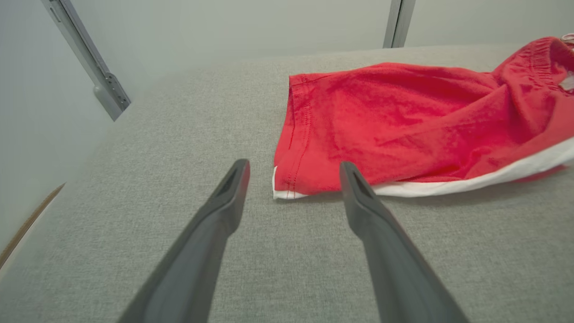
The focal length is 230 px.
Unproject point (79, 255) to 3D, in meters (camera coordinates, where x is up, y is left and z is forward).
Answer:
(-0.079, 0.173, 0.181)

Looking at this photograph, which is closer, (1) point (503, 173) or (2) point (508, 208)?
(1) point (503, 173)

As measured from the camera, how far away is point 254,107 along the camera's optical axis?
29.4 cm

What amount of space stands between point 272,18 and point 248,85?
18.67 inches

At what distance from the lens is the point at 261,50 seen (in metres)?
0.752

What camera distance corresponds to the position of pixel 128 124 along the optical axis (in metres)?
0.315

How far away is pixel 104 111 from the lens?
0.708m

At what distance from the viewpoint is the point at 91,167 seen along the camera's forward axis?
0.261 metres

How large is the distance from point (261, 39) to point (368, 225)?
781 mm

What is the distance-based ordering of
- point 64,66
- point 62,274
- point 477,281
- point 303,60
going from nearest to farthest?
point 477,281
point 62,274
point 303,60
point 64,66

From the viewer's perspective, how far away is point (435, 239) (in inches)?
6.65

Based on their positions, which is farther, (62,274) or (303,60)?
(303,60)

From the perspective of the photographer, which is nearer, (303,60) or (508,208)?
(508,208)

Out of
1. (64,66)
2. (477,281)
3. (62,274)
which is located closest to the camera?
(477,281)

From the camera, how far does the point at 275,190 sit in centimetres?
19.2

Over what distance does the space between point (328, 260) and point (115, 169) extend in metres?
0.243

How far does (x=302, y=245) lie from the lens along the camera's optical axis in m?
0.173

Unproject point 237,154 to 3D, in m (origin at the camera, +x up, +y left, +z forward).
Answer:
(0.007, 0.052, 0.237)

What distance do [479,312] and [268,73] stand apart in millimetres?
363

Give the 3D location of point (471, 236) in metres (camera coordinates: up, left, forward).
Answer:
(-0.057, -0.140, 0.168)

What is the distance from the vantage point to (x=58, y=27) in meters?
0.551

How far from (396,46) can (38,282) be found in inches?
37.84

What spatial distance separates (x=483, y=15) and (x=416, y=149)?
86.4cm
